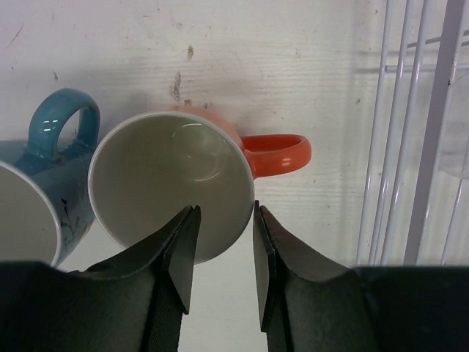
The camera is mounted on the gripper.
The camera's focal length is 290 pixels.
**Question:** Within 4 centimetres, is the end effector aimed at the dish rack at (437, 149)? Write 1 for yes and 0 for no.
**Answer:** 0

**Question:** How far should you strafe to line up with the blue mug at (46, 213) in centimeters?
**Answer:** It comes to 9.0 centimetres left.

**Question:** how far till the fingertips are even with the orange mug at (165, 161)
(in centimeters)
**Answer:** Approximately 6.4 centimetres.

**Question:** Right or left: which way to slide the gripper toward the orange mug at (165, 161)?
**Answer:** Pretty sure it's left.

**Question:** How far ahead of the fingertips is the dish rack, measured along the gripper's pointing direction in centimeters?
**Answer:** 0.7 centimetres more.

